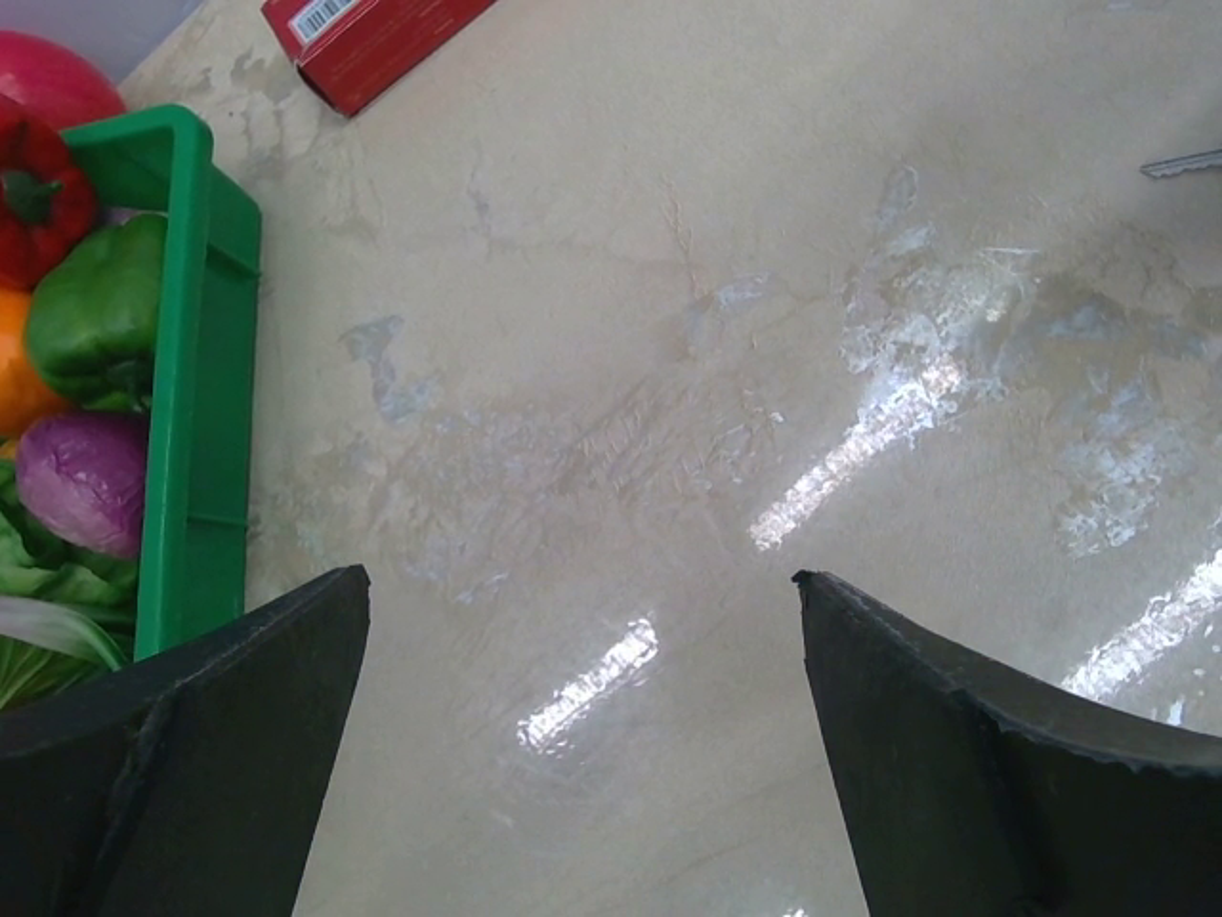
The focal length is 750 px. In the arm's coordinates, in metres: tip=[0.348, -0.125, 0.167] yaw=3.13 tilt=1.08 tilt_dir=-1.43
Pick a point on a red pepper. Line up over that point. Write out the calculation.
Red pepper: pixel (48, 201)
Where the gripper would land: (702, 610)
Offset right in the image: about -0.273 m
Offset up in the image: about 0.175 m
Image right, in the arm's axes = (cos(yaw), sin(yaw)) = (cos(3.13), sin(3.13)) = (-1.000, 0.012)
Image up, in the arm's axes = (-sin(yaw), cos(yaw)) = (-0.012, -1.000)
Move = offset right * image right + offset up * image up = -0.273 * (-1.000, 0.012) + 0.175 * (-0.012, -1.000) = (0.271, -0.178) m
New position = tip + move = (0.348, -0.125) + (0.271, -0.178) = (0.619, -0.303) m
Length of the move = sqrt(0.271^2 + (-0.178)^2) = 0.324 m
Lined up before the move (within 0.02 m)? 0.324 >= 0.02, so no
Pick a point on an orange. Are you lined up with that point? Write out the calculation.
Orange: pixel (27, 400)
Where the gripper would land: (702, 610)
Offset right in the image: about -0.296 m
Offset up in the image: about 0.093 m
Image right, in the arm's axes = (cos(yaw), sin(yaw)) = (cos(3.13), sin(3.13)) = (-1.000, 0.012)
Image up, in the arm's axes = (-sin(yaw), cos(yaw)) = (-0.012, -1.000)
Move = offset right * image right + offset up * image up = -0.296 * (-1.000, 0.012) + 0.093 * (-0.012, -1.000) = (0.295, -0.097) m
New position = tip + move = (0.348, -0.125) + (0.295, -0.097) = (0.643, -0.222) m
Length of the move = sqrt(0.295^2 + (-0.097)^2) = 0.311 m
Lined up (within 0.02 m)? 0.311 >= 0.02, so no
